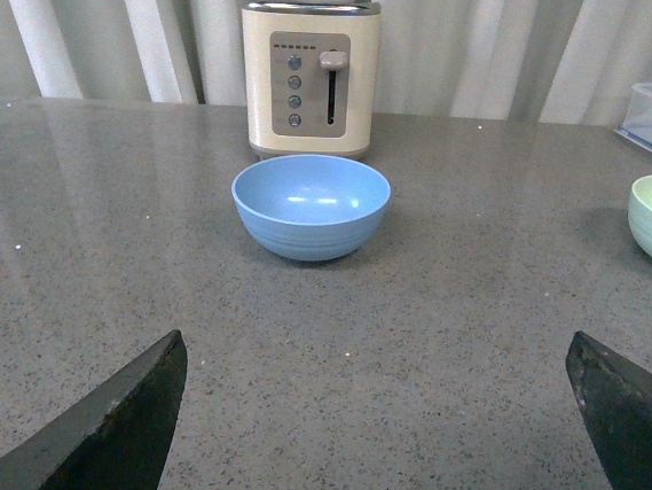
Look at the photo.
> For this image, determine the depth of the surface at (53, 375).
Depth: 27.7 centimeters.
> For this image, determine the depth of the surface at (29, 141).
Depth: 62.0 centimeters.
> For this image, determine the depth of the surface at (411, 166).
Depth: 58.8 centimeters.
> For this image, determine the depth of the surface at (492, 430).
Depth: 25.4 centimeters.
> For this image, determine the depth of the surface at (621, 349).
Depth: 31.4 centimeters.
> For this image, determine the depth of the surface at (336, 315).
Depth: 33.4 centimeters.
